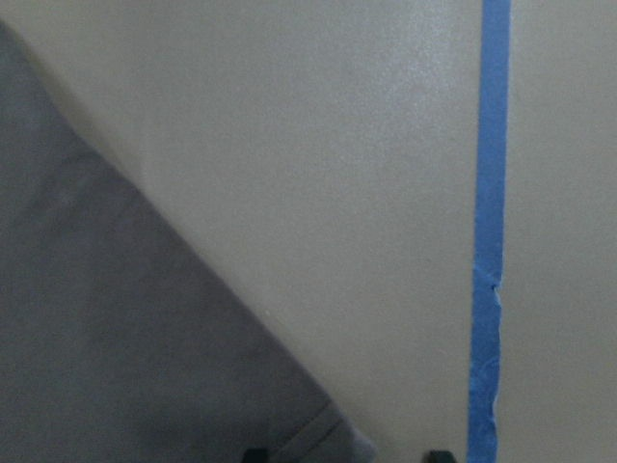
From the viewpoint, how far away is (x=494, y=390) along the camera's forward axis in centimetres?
15.1

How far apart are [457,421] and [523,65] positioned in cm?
12.9

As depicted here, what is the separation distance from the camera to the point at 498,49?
0.163 meters

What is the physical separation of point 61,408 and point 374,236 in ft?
0.414

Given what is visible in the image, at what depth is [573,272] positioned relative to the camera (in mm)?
154

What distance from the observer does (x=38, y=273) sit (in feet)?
0.530

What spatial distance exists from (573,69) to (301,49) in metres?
0.100

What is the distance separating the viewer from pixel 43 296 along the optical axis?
16.1 centimetres

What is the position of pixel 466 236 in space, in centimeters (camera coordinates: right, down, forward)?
(5.5, 0.2, 15.7)

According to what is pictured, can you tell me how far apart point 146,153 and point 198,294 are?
0.055 metres

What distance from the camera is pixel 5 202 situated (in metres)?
0.164

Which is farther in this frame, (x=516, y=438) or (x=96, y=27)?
(x=96, y=27)

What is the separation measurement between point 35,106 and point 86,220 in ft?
0.159

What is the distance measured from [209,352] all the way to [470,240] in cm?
10.0

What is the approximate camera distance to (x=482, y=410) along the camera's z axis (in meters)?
0.151

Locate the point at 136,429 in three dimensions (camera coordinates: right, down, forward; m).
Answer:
(-0.060, 0.069, 0.154)

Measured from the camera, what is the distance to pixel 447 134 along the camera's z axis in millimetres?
161

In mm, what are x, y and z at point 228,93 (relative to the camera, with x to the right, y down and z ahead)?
(-30, -51, 166)

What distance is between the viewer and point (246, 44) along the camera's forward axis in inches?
6.59
